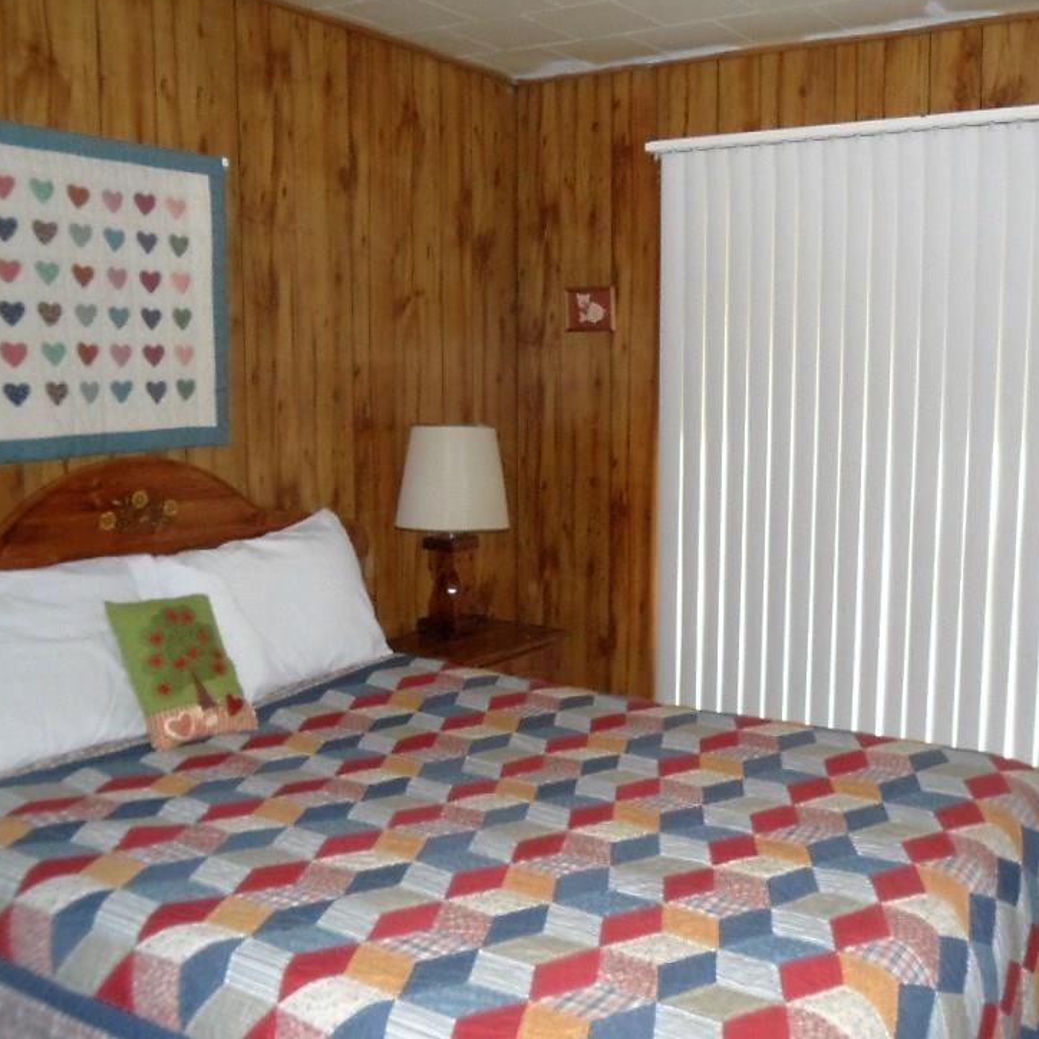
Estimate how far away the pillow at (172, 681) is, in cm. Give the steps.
Edges: (156, 599), (206, 739)
Actual size ≈ 34.6 cm
Size in pixels = √((206 − 156)² + (739 − 599)²) = 149 px
Focal length ≈ 1150 px
Depth = focal length × actual size ÷ size in pixels = 1150 × 34.6 ÷ 149 = 267.0 cm
